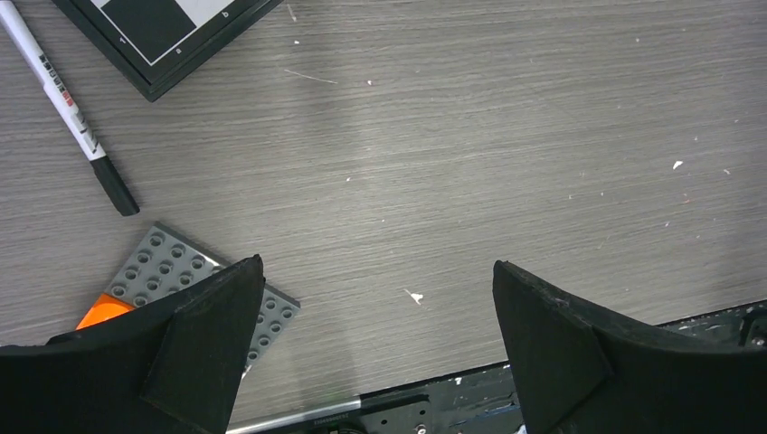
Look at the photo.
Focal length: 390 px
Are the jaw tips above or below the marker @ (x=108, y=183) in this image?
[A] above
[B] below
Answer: B
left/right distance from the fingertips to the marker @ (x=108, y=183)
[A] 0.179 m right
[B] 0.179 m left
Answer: B
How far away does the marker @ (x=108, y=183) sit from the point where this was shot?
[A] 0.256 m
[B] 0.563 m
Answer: A
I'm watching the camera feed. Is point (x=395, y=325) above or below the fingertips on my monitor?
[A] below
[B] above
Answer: A
